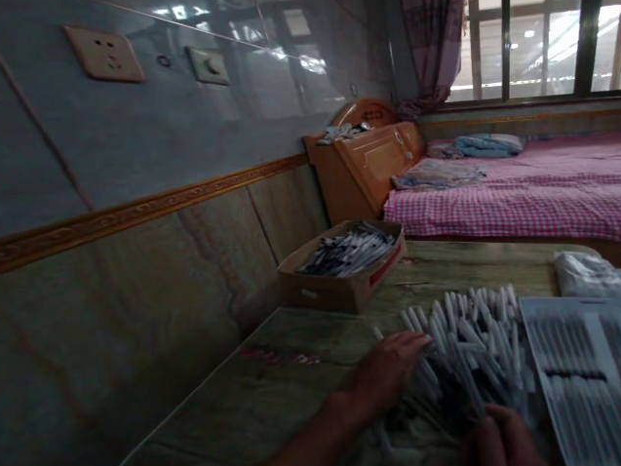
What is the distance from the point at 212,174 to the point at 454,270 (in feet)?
2.02

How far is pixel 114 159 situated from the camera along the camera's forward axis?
0.59 metres

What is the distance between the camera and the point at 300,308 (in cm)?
71.0

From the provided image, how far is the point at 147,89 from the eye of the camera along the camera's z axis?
0.61 meters

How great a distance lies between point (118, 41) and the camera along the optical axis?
560 millimetres

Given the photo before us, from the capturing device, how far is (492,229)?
879 mm

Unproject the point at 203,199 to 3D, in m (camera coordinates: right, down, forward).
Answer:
(-0.213, -0.100, 0.756)

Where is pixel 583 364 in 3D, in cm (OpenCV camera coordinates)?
(37.1, 25.0, 38.1)

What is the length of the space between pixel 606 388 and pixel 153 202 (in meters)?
0.79

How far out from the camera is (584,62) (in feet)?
5.01

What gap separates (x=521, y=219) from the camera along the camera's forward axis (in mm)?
841

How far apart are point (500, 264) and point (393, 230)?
0.28 meters

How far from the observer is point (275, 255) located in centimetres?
98.5

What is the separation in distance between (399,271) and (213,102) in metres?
0.67

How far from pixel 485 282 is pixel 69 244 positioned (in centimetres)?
69.1

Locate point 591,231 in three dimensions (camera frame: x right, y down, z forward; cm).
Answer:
(83.8, 1.8, 74.8)

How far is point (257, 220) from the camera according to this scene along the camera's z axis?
90.9 centimetres
